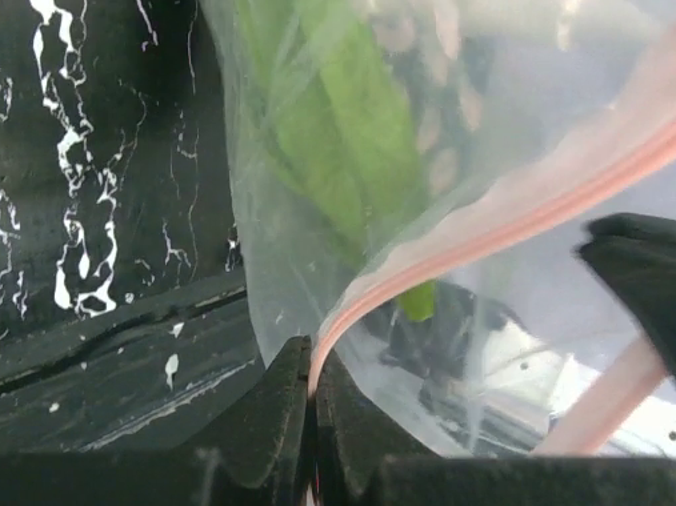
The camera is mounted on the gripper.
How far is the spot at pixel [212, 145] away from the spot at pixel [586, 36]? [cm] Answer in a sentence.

My estimate is 22.7 centimeters.

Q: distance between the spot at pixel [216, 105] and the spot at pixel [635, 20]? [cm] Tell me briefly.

Straight line: 23.9 centimeters.

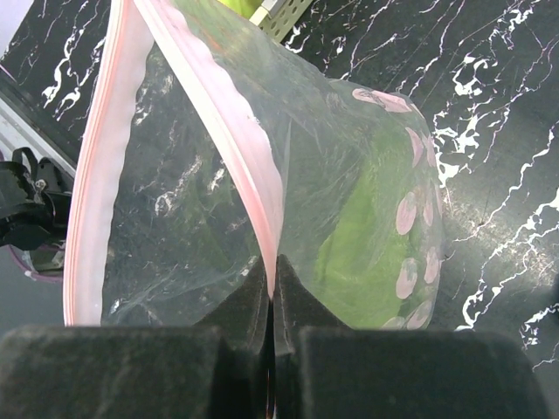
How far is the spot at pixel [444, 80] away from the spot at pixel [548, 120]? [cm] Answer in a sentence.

My estimate is 10.1 centimeters.

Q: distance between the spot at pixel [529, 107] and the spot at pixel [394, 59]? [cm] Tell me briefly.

Straight line: 13.7 centimeters.

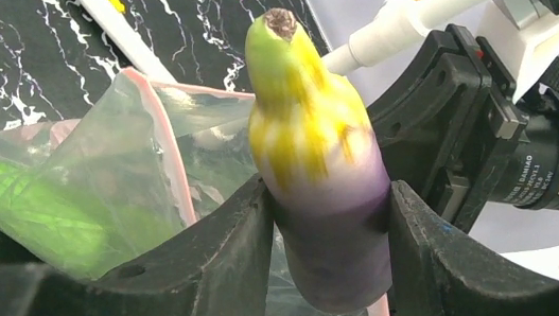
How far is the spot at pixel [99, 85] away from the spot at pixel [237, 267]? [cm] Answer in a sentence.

My estimate is 48.4 centimeters.

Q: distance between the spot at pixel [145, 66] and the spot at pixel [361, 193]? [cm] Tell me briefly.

Straight line: 46.8 centimeters.

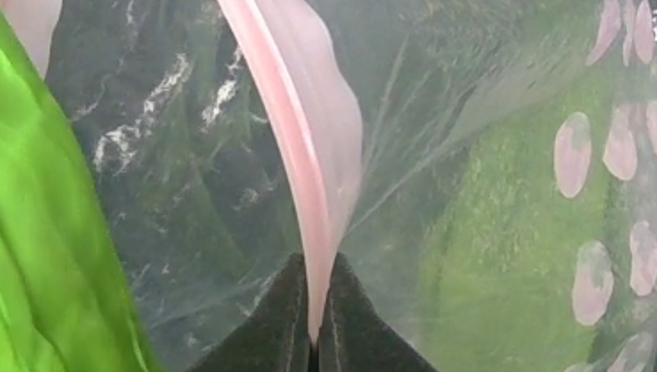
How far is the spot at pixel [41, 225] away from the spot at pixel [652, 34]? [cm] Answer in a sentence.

My estimate is 35.0 centimeters.

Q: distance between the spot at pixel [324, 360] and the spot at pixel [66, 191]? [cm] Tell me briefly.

Straight line: 3.9 centimeters.

